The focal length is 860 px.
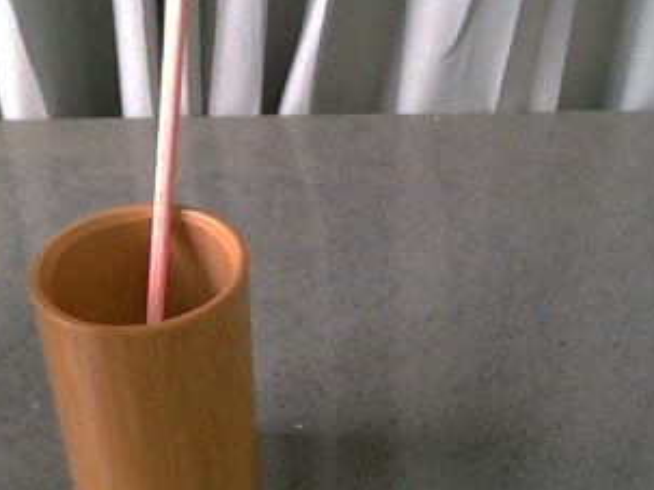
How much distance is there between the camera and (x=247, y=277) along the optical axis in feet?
1.031

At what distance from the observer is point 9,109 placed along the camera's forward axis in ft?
2.287

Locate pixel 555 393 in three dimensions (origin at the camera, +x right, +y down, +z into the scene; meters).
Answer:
(0.116, 0.076, 0.450)

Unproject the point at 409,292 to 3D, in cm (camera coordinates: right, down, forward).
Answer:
(4.8, 2.8, 51.7)

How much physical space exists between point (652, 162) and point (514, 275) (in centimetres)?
19.2

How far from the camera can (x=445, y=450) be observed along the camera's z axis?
1.364 feet

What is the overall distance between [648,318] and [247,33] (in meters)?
0.357

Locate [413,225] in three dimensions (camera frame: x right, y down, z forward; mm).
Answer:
(56, -13, 579)

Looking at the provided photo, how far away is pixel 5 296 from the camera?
50.1cm

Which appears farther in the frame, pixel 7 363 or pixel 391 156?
pixel 391 156

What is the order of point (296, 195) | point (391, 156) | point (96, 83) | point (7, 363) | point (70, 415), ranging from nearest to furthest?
point (70, 415), point (7, 363), point (296, 195), point (391, 156), point (96, 83)

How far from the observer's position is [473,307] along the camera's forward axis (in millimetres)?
508

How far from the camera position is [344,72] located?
0.712m

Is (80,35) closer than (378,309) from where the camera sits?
No

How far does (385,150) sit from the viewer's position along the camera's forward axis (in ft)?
2.181

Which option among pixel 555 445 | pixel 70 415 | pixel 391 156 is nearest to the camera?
pixel 70 415

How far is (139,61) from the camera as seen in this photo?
26.73 inches

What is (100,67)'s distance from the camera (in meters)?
0.710

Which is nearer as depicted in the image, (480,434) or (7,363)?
(480,434)

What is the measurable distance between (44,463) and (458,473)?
19.4 centimetres

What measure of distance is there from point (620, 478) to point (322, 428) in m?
0.139

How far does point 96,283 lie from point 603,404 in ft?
0.859

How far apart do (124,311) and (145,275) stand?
0.063 feet
